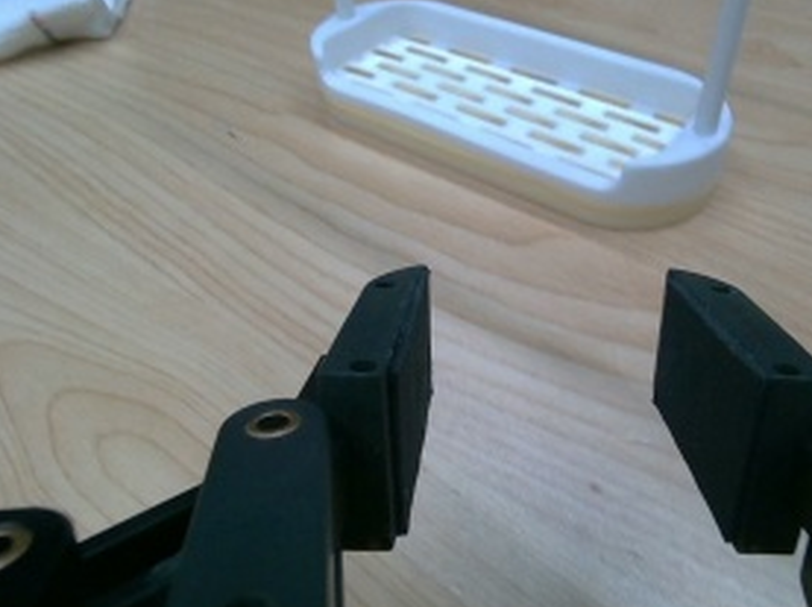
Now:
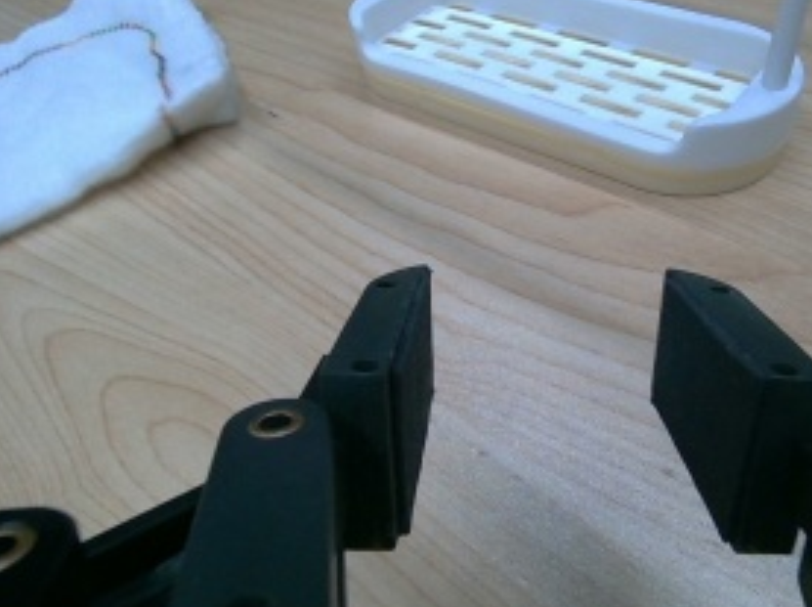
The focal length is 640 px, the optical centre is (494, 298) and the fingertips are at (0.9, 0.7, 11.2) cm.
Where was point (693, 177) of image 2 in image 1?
[630, 212]
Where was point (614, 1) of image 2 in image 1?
[564, 44]
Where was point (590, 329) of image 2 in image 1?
[529, 353]
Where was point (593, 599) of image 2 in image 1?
[520, 606]
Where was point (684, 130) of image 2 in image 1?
[623, 168]
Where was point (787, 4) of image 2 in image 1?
[717, 51]
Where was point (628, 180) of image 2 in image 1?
[571, 213]
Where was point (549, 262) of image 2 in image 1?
[493, 288]
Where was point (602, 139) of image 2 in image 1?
[548, 174]
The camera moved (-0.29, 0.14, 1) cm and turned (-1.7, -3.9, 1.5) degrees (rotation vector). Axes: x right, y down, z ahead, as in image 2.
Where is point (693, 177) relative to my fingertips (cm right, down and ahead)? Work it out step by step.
Match in image 1: (630, 212)
Lens distortion: small
Corrected for the turn = (630, 212) rotated by (1.7, 3.9, -1.5) degrees = (674, 187)
Parallax in x = 674 - 693 = -19 px
Pixels from centre = 674 - 494 = 180 px
Depth = (focal length * move right - pixels from centre * move ahead) / parallax = (640 * (-0.29) - 180 * 1) / (-19) = (-185.6 - 180) / (-19) = -365.6 / (-19) = 19.2 cm
Right of the camera = (x - centre x) * depth / focal length = (693 - 494) * 19.2 / 640 = 6.0 cm
Down from the camera = (y - centre y) * depth / focal length = (177 - 298) * 19.2 / 640 = -3.6 cm
Offset = (right, down, depth) - fingertips = (6.0, -3.6, 19.2) - (0.9, 0.7, 11.2) = (5.1, -4.3, 8.0) cm
Between the fingers? no
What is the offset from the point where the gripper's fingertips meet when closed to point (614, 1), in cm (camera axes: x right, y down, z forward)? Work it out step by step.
Match in image 1: (564, 44)
Lens distortion: small
Corrected for the turn = (564, 44) rotated by (1.7, 3.9, -1.5) degrees = (603, 17)
Parallax in y = 17 - 1 = 16 px
Pixels from centre = 17 - 298 = -281 px
Depth = (focal length * move down - pixels from centre * move ahead) / parallax = (640 * 0.14 - (-281) * 1) / 16 = (89.6 - (-281)) / 16 = 370.6 / 16 = 23.2 cm
Right of the camera = (x - centre x) * depth / focal length = (614 - 494) * 23.2 / 640 = 4.3 cm
Down from the camera = (y - centre y) * depth / focal length = (1 - 298) * 23.2 / 640 = -10.8 cm
Offset = (right, down, depth) - fingertips = (4.3, -10.8, 23.2) - (0.9, 0.7, 11.2) = (3.4, -11.5, 12.0) cm
Between the fingers? no
